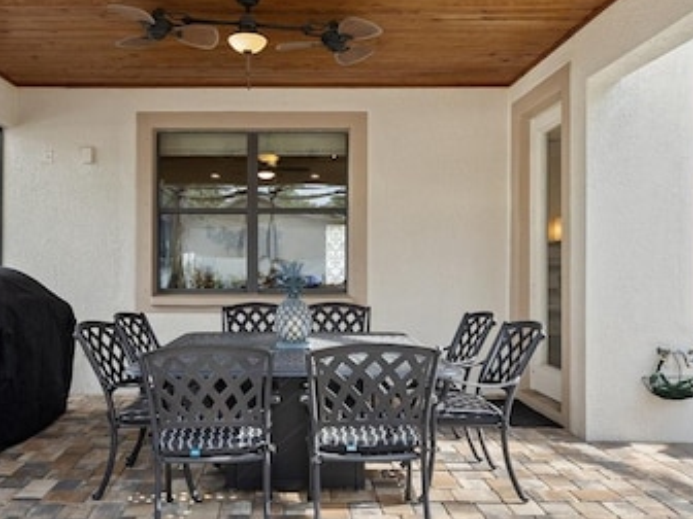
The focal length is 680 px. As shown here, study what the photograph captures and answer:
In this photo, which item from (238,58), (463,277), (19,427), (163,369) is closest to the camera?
(163,369)

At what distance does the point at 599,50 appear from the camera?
4714mm

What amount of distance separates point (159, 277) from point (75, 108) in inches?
68.1

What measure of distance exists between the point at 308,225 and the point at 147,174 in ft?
5.11

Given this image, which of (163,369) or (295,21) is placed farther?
(295,21)

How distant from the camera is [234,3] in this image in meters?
4.24

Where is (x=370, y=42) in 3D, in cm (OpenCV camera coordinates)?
(16, -159, 510)

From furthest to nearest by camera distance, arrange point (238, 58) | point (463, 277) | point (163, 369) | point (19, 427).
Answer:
point (463, 277) > point (238, 58) > point (19, 427) > point (163, 369)

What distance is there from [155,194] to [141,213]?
23 cm

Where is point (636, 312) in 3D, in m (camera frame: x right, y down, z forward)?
(2.01, 0.37, 4.96)

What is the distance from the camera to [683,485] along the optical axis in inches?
156

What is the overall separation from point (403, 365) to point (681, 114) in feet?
10.6

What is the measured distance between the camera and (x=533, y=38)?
5.17 meters

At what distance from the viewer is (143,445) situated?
176 inches

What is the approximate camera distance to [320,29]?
4.27m

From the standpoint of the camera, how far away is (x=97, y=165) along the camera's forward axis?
20.1 feet

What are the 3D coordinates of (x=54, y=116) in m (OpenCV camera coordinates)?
(-2.69, -1.32, 6.10)

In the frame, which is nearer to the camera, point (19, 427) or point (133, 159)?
point (19, 427)

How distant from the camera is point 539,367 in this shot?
614cm

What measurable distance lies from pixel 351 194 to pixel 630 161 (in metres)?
2.37

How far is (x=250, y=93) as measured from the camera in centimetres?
622

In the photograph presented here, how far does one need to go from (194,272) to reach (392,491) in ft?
11.0

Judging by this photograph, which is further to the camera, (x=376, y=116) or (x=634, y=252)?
(x=376, y=116)
